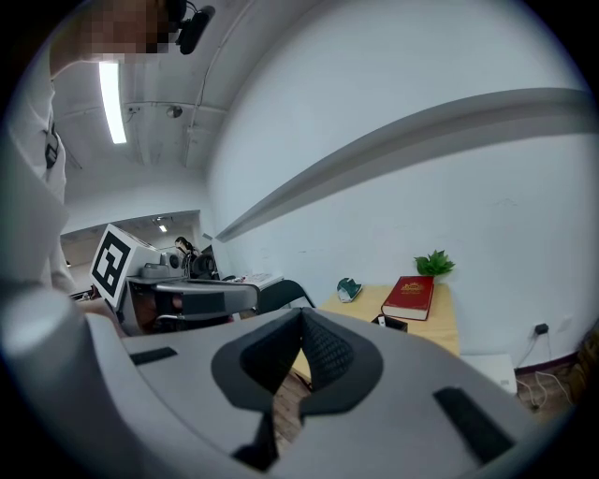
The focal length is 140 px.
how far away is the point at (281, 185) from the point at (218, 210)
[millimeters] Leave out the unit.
1762
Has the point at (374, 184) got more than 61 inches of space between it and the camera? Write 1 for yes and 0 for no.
0
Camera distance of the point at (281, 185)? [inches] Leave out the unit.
37.6
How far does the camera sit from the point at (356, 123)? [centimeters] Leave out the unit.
52.8
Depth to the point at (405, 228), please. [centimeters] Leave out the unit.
61.2
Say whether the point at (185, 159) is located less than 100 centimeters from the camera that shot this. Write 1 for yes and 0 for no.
0
